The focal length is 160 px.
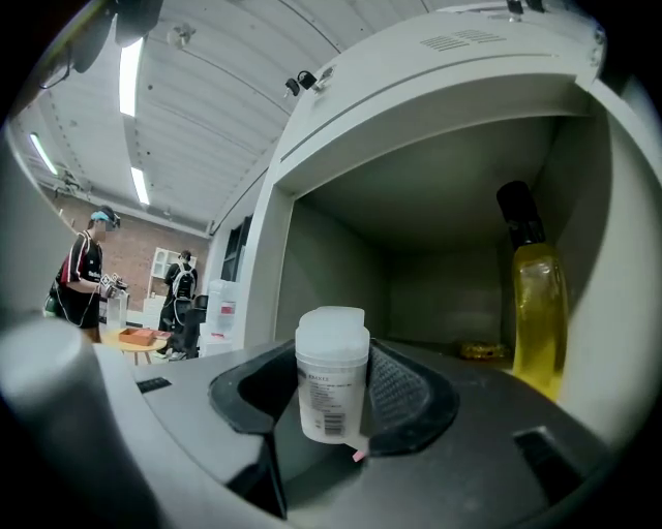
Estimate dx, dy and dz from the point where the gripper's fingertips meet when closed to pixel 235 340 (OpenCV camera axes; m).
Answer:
(-0.080, 0.016, 0.011)

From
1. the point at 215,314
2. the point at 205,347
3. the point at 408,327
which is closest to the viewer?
the point at 408,327

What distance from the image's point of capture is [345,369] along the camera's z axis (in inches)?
3.08

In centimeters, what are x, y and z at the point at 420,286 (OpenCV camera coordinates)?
(23.2, 6.2, 38.0)

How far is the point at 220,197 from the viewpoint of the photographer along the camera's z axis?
8.186 ft

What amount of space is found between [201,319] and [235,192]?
207.3cm

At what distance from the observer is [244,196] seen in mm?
2141

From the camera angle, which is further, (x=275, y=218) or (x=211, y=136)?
(x=211, y=136)

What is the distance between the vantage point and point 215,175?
6.270ft

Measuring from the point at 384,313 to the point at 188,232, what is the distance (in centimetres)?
479.5

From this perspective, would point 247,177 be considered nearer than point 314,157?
No

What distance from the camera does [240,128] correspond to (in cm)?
125.7

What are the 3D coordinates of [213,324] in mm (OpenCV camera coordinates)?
(-949, 494, 1023)

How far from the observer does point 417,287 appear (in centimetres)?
38.3

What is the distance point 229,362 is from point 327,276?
17.6 centimetres

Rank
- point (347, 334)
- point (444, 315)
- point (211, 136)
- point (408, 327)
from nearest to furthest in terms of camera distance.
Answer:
point (347, 334) < point (444, 315) < point (408, 327) < point (211, 136)

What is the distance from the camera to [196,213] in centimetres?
294.4

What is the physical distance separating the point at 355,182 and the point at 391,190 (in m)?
0.039

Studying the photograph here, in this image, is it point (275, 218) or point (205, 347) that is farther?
point (205, 347)

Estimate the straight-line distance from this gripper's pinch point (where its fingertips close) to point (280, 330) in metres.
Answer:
0.076

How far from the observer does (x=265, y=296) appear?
12.4cm

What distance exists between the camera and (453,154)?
0.292 feet

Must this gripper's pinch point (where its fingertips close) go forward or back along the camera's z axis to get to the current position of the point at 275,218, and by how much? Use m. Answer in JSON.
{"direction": "forward", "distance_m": 0.031}

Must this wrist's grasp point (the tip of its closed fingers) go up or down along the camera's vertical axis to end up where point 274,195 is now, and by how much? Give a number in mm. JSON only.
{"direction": "up", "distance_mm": 118}

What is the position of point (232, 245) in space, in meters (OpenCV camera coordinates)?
(-2.227, -0.396, 3.114)

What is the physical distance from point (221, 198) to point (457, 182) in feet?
11.549

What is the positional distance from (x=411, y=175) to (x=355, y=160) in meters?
0.057
